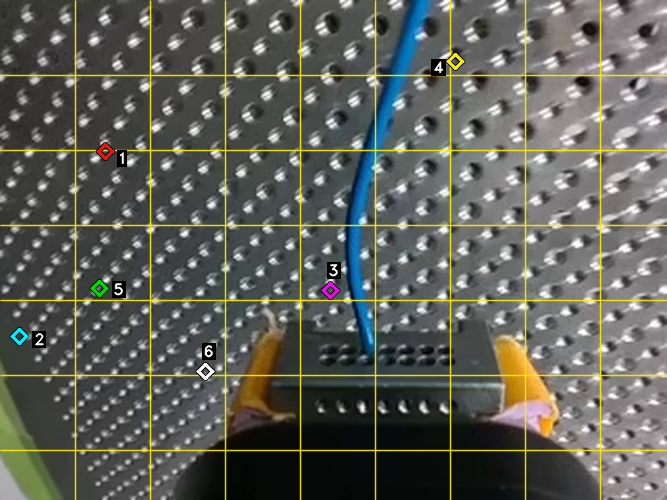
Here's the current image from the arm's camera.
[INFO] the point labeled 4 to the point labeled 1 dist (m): 0.183
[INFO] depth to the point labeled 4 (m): 0.250
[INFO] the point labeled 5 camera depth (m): 0.395
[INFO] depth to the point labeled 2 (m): 0.442
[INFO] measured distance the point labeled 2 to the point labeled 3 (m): 0.238
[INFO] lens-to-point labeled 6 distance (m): 0.406
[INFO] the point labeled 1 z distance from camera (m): 0.329
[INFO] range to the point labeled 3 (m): 0.337
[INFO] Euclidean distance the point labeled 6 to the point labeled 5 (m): 0.082
